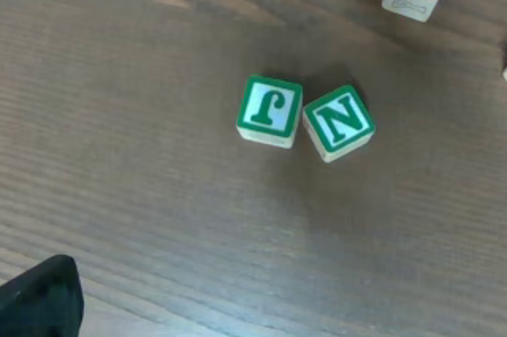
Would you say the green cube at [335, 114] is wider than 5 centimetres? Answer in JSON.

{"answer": false}

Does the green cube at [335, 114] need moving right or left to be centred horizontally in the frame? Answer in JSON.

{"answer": "left"}

